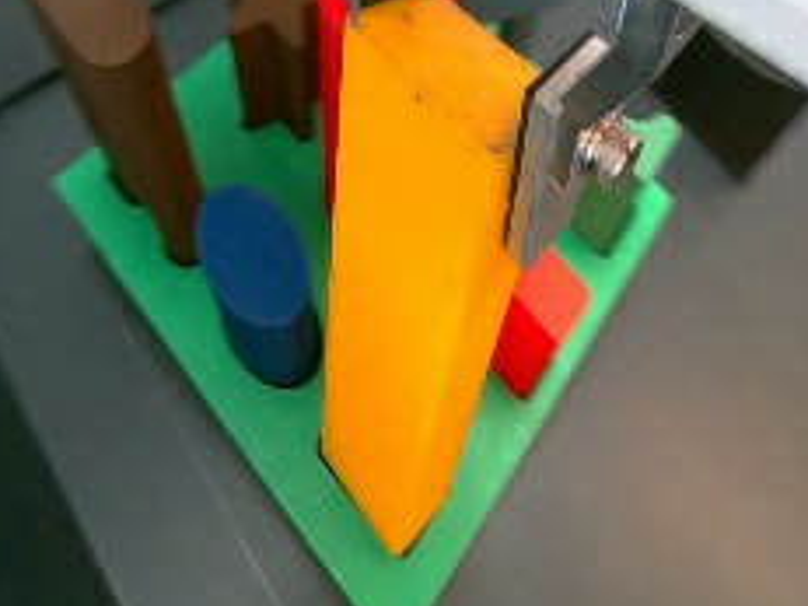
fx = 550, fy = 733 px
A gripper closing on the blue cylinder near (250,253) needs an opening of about 3.5 cm.
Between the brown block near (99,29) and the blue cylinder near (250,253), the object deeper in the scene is the blue cylinder.
